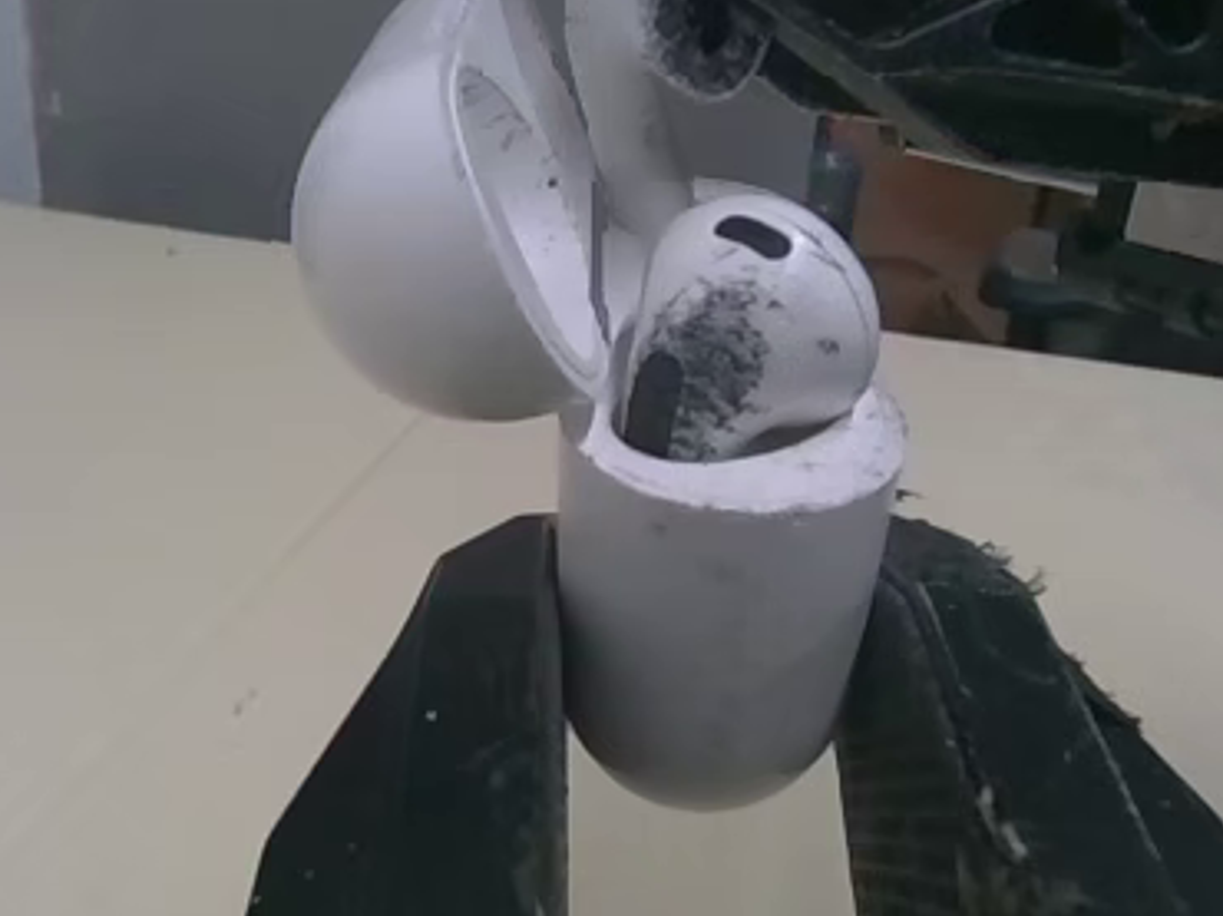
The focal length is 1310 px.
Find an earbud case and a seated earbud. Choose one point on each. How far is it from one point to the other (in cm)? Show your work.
Earbud case: at (722, 616), depth ~ 7.3 cm
Seated earbud: at (745, 332), depth ~ 7.0 cm
Gap across the image ~ 1.6 cm
Depth gap = 7.3 - 7.0 = 0.3 cm
Total distance = sqrt(gap across the image**2 + depth gap**2) = sqrt(1.6**2 + 0.3**2) = 1.6 cm
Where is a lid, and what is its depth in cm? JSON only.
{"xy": [424, 203], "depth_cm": 7.0}
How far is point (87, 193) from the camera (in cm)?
85.5
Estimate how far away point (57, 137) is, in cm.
84.8
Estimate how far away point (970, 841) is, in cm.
6.3
